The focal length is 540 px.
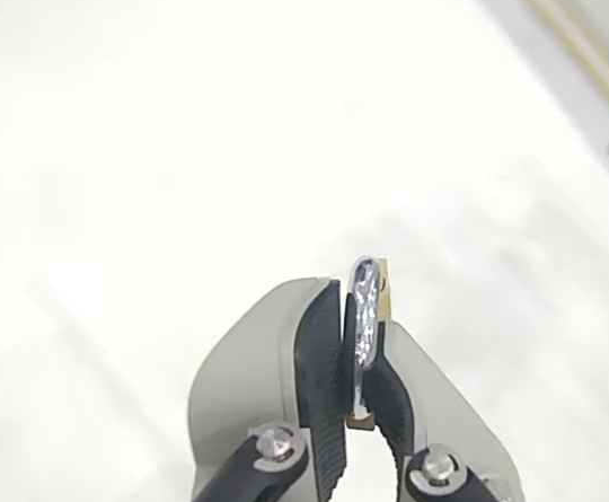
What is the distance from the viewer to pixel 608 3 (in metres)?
2.716

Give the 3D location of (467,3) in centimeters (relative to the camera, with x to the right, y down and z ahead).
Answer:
(18.7, -28.3, 64.2)

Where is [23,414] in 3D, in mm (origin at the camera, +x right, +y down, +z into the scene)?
(-112, 65, 218)

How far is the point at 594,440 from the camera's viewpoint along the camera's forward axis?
0.379 m

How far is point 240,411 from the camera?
95 millimetres

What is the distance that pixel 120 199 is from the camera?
0.291 meters

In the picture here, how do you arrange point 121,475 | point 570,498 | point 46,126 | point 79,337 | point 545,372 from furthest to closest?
point 545,372, point 570,498, point 46,126, point 79,337, point 121,475

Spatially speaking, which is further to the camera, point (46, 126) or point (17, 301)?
point (46, 126)

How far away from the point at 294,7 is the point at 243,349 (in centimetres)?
41.2

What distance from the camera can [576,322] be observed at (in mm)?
443

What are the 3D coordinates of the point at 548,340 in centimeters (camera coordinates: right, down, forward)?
(19.7, 7.0, 41.1)

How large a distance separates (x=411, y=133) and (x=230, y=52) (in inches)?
6.06

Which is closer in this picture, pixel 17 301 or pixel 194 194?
pixel 17 301

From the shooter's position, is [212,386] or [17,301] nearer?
[212,386]

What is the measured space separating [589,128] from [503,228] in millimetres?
2458

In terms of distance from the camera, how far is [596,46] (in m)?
2.820

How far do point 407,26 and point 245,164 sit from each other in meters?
0.287

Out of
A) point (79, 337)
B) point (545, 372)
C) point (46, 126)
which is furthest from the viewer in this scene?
point (545, 372)

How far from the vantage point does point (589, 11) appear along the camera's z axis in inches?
110.01

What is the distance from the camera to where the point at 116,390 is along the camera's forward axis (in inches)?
9.38

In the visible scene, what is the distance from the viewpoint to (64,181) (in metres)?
0.281

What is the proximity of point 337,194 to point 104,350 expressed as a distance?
18.6 cm

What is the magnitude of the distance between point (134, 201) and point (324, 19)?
0.263m
